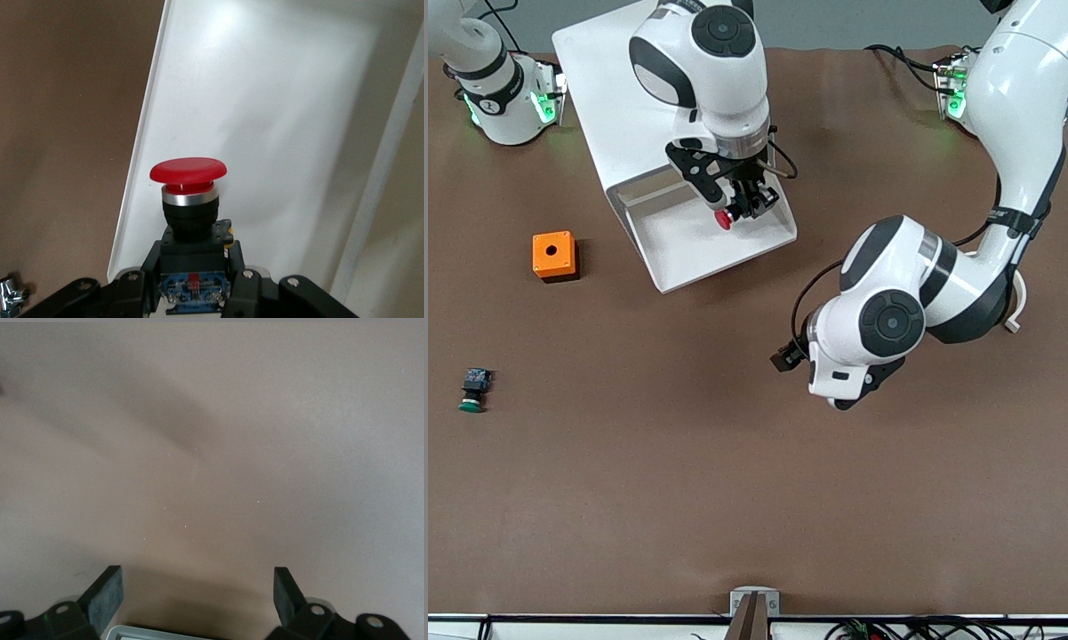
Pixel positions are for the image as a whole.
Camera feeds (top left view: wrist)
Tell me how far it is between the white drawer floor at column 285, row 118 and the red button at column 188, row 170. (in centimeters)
Looks like 10.3 centimeters.
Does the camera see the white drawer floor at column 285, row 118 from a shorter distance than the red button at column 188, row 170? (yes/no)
No.
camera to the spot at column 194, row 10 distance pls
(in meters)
Somewhere near 0.181 meters.
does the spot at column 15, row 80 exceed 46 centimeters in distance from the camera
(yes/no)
No.
